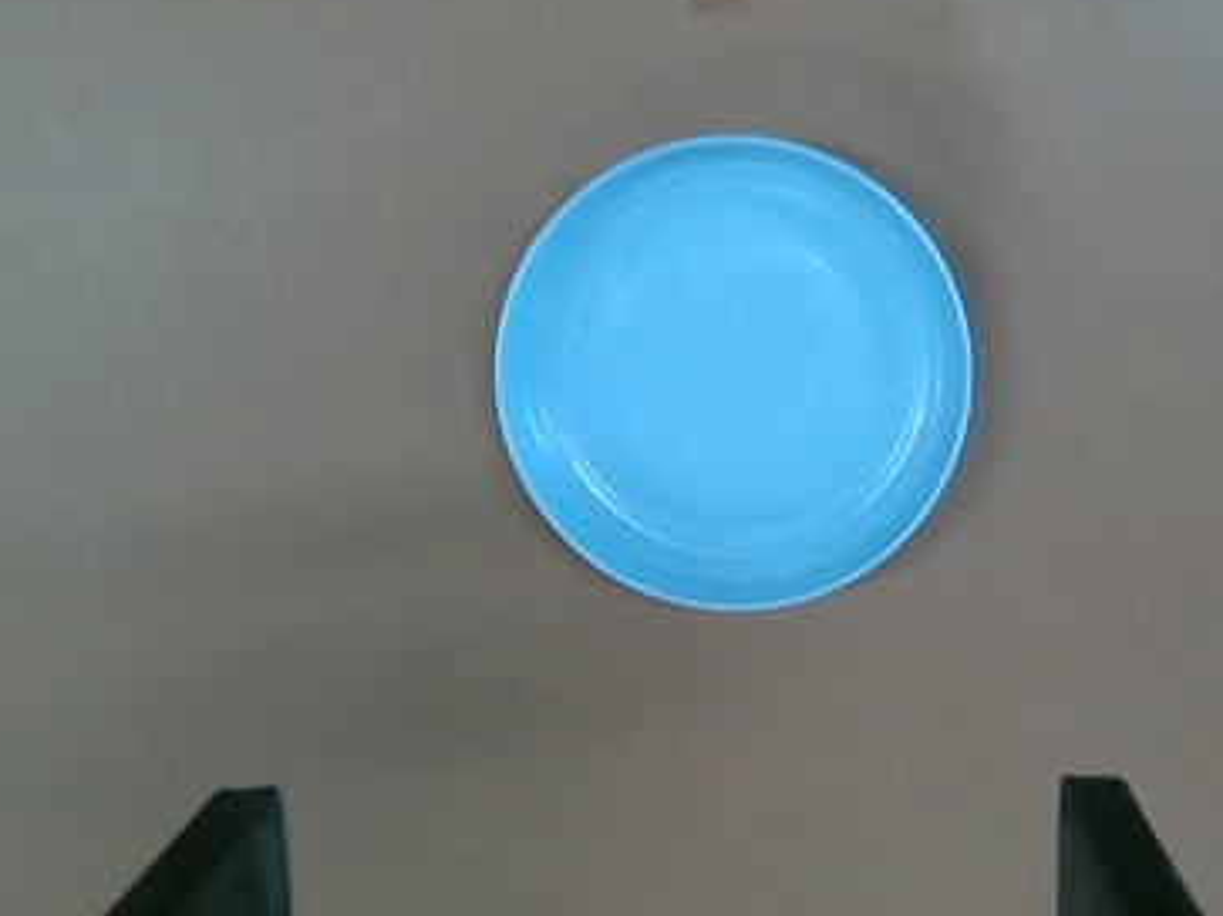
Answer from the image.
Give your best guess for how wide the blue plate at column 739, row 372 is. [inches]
roughly 7.8 in

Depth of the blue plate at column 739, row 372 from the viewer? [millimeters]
Maybe 557 mm.

